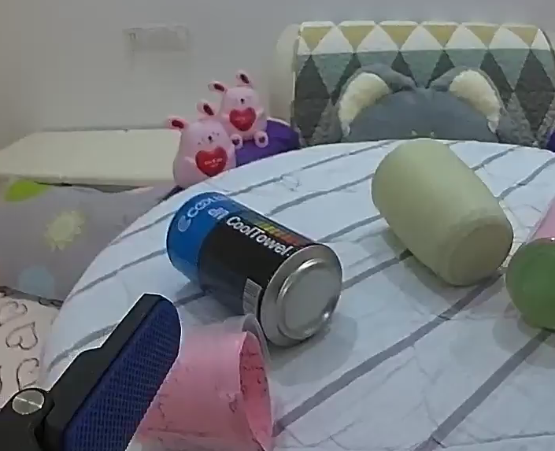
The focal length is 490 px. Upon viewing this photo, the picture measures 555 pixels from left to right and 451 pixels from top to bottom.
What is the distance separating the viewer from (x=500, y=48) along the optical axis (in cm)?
101.7

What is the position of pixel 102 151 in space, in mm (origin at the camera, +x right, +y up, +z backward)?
(-542, 208, -1412)

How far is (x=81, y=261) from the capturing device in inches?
39.88

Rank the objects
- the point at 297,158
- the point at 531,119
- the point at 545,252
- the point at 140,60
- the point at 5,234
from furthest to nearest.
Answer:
the point at 140,60
the point at 5,234
the point at 531,119
the point at 297,158
the point at 545,252

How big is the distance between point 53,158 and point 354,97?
95.4 centimetres

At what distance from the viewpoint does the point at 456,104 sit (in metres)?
0.95

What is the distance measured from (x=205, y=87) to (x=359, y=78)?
22.24 inches

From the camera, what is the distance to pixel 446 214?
0.30 m

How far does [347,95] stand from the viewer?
1053 millimetres

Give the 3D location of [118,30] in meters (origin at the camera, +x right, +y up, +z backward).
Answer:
(-0.532, 0.595, -1.410)

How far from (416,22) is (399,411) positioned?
1.17 meters

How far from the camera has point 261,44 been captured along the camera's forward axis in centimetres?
131.4

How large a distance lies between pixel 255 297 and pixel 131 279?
138 millimetres

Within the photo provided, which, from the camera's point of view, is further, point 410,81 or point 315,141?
point 315,141

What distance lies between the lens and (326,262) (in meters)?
0.27

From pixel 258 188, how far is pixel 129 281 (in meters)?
0.18

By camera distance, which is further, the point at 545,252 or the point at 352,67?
the point at 352,67

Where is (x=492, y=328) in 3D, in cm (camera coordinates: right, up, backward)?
(12.7, -6.6, -27.0)

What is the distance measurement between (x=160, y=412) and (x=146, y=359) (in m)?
0.11

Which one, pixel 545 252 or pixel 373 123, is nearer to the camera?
pixel 545 252

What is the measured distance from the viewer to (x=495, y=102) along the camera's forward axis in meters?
0.96

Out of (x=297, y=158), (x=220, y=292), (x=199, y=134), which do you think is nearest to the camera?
(x=220, y=292)

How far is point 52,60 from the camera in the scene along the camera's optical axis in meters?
1.53
